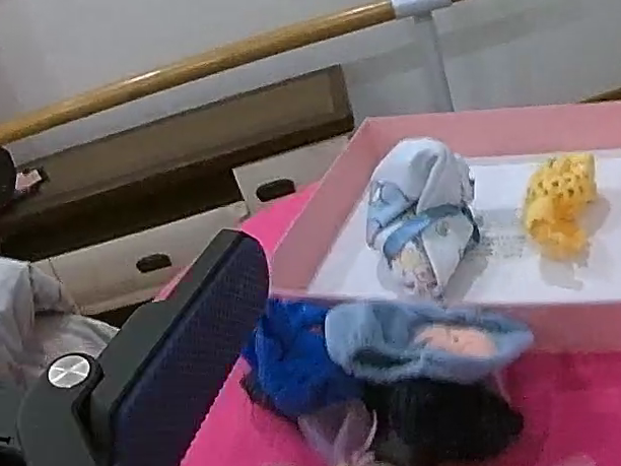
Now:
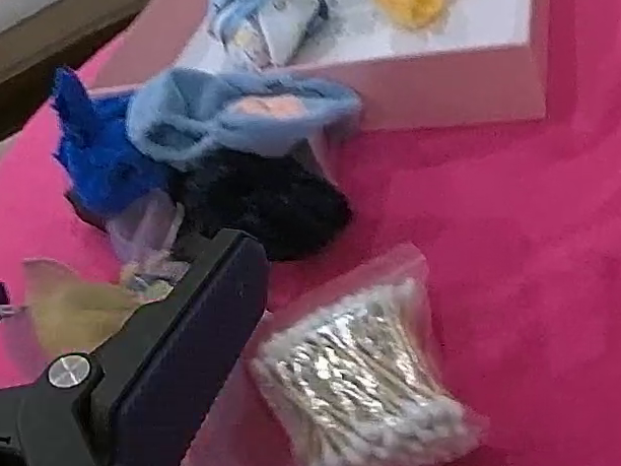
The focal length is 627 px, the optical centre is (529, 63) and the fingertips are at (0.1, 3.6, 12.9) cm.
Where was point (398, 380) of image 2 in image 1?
out of view
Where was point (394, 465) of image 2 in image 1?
out of view
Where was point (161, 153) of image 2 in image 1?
[362, 372]
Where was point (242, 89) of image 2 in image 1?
[428, 318]
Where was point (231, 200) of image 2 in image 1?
[432, 418]
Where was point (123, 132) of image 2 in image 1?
[322, 348]
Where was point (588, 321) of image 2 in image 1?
out of view
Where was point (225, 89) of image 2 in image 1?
[412, 318]
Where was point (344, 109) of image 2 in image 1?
[523, 345]
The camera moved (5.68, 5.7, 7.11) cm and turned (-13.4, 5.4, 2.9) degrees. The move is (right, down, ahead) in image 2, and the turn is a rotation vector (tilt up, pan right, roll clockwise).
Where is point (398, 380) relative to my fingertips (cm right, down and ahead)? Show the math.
In image 1: out of view, so can't triangulate
Estimated depth ≈ 18.6 cm
Right of the camera ≈ -4.4 cm
Down from the camera ≈ 10.5 cm
Offset = (right, down, depth) − fingertips = (-4.4, 10.5, 18.6) − (0.1, 3.6, 12.9) = (-4.5, 6.9, 5.7) cm
Would the fingertips close on that exact spot? no
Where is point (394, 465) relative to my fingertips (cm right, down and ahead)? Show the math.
In image 1: out of view, so can't triangulate
Estimated depth ≈ 16.7 cm
Right of the camera ≈ -4.3 cm
Down from the camera ≈ 12.8 cm
Offset = (right, down, depth) − fingertips = (-4.3, 12.8, 16.7) − (0.1, 3.6, 12.9) = (-4.4, 9.2, 3.8) cm
Would the fingertips close on that exact spot? no
